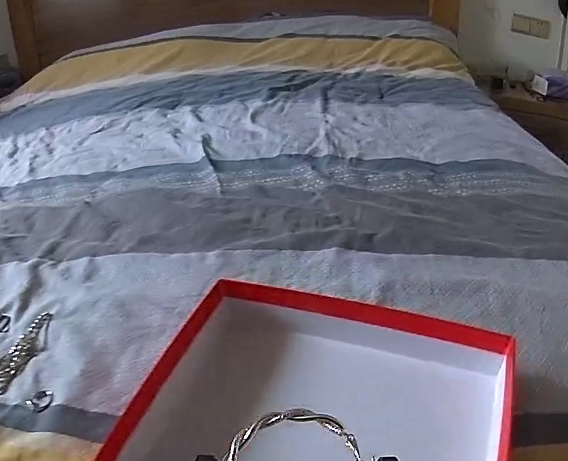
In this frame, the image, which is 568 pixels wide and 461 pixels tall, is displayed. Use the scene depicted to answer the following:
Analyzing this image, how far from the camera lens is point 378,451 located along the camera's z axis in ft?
0.775

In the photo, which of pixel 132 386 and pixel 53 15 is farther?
pixel 53 15

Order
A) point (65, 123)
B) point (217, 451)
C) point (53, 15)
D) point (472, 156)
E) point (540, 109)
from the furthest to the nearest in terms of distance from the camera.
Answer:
point (53, 15) → point (540, 109) → point (65, 123) → point (472, 156) → point (217, 451)

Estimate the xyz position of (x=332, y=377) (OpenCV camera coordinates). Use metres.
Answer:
(0.032, 0.096, 0.285)

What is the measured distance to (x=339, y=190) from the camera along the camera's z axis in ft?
1.728

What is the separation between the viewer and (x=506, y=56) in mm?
1694

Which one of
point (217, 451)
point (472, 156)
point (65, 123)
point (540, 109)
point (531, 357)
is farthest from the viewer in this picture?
point (540, 109)

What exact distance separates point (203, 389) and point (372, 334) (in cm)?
11.9

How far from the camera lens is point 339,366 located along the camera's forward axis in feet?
0.959

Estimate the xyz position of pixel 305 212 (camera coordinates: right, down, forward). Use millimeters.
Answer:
(23, -19, 481)

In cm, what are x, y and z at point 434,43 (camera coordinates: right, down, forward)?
(46.3, -63.1, 133.6)

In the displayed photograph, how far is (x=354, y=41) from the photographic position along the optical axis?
4.461 ft

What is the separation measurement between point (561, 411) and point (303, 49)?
4.275 feet

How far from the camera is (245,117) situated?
834 mm

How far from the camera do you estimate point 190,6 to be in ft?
5.456

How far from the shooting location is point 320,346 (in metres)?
0.307

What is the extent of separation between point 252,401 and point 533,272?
0.280 meters

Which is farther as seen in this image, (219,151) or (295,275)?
(219,151)

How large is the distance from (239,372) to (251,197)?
0.263 meters

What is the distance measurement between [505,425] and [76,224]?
1.626 feet

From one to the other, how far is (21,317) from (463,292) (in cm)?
39.4

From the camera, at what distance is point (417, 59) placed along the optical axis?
50.21 inches
